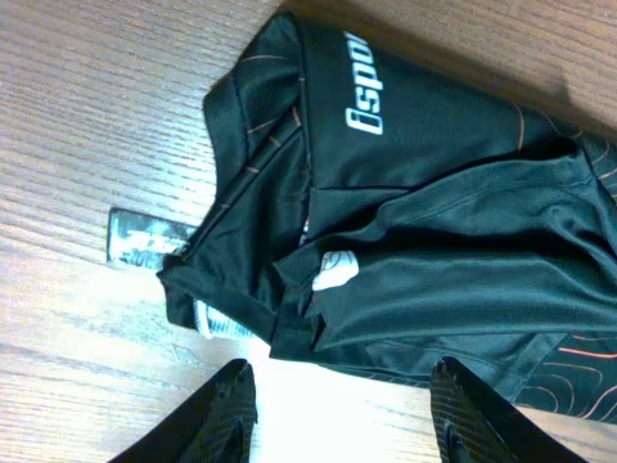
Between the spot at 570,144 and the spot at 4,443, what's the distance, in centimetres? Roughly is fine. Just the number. 37
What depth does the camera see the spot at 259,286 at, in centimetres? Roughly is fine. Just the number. 21
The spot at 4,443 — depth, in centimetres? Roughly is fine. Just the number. 29
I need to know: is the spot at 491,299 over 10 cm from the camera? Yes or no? yes
